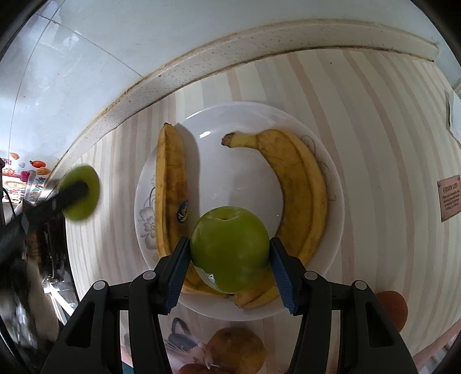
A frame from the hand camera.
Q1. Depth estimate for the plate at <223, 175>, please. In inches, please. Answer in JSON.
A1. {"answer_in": 7.1}

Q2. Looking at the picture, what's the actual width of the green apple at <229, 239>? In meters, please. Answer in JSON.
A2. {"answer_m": 0.050}

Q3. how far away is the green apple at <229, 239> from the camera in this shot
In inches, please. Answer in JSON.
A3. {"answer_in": 3.9}

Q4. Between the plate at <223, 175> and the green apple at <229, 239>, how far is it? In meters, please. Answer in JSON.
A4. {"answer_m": 0.091}

